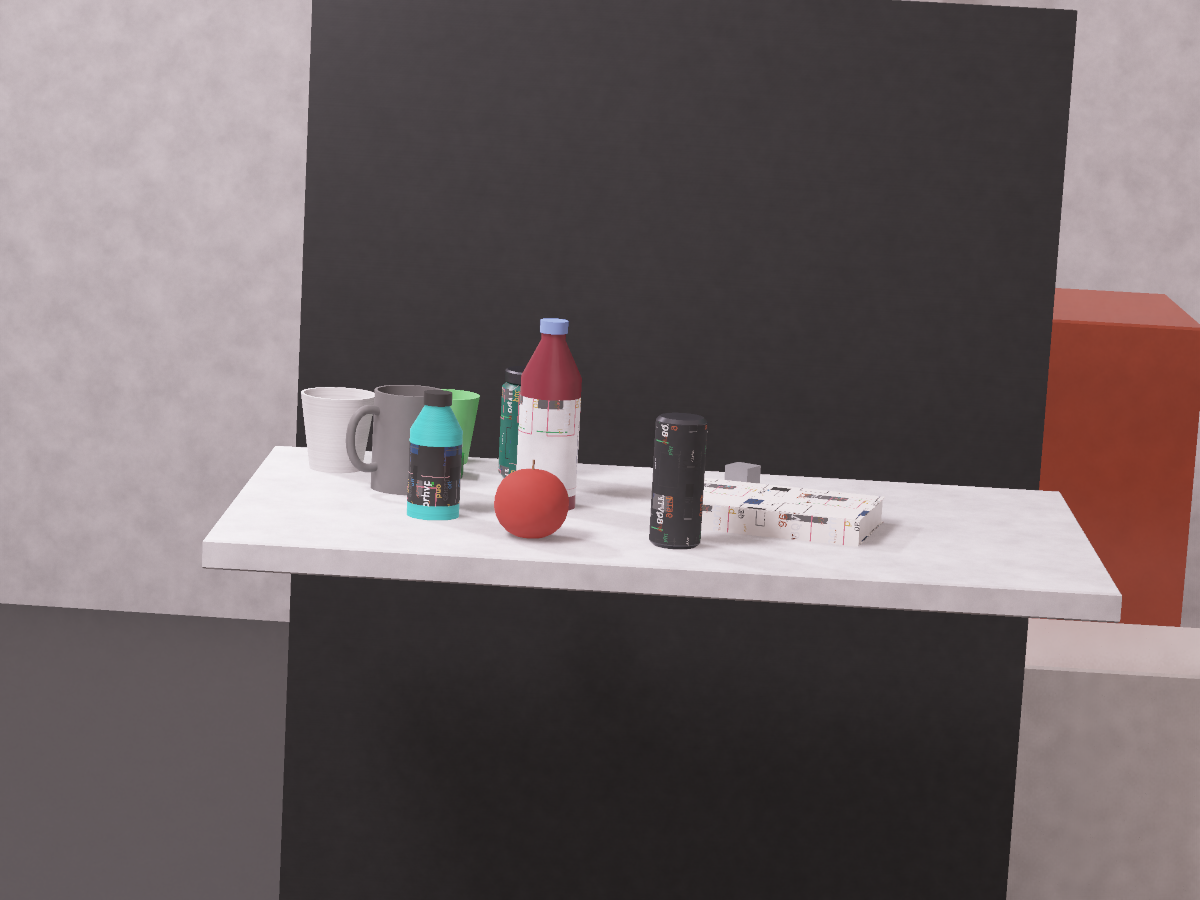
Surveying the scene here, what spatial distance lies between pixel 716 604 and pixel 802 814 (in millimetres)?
297

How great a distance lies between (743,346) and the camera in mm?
3882

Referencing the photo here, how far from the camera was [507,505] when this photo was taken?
3.162 meters

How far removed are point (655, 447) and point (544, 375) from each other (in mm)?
194

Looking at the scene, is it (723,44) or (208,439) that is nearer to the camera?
(723,44)

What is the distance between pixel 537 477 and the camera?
316.8 cm

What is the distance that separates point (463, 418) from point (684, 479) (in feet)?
1.523

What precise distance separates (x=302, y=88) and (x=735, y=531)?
3010 mm

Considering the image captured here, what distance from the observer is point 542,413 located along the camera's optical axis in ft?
10.876

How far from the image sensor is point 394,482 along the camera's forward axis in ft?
11.086

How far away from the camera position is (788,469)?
153.85 inches

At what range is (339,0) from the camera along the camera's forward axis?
12.539 feet

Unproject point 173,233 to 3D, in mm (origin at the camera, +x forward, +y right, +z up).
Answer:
(6149, -843, 428)

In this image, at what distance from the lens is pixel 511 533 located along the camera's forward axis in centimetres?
318.5

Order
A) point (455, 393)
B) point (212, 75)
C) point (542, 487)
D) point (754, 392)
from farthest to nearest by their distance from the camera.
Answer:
point (212, 75), point (754, 392), point (455, 393), point (542, 487)

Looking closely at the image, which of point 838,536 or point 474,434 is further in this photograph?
point 474,434

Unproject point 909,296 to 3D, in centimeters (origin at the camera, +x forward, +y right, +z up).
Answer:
(386.4, 38.4, 19.1)

